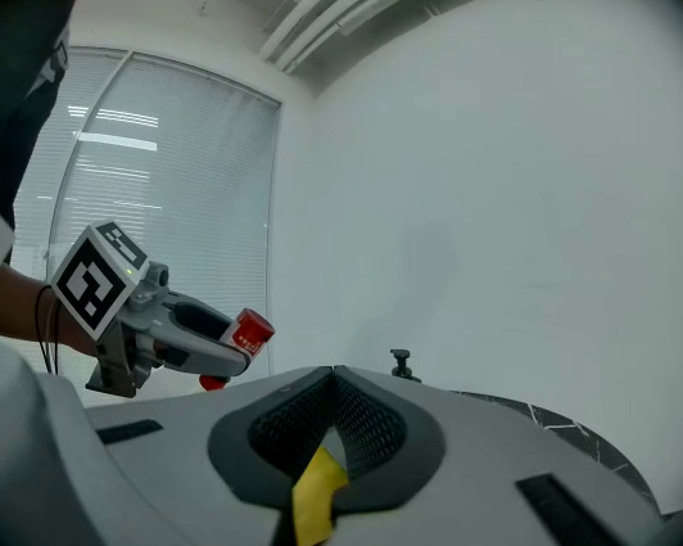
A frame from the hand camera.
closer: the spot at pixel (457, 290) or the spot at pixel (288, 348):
The spot at pixel (457, 290)
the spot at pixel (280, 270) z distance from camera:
40.8 inches
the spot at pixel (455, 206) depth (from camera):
23.5 inches
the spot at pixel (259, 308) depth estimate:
39.3 inches
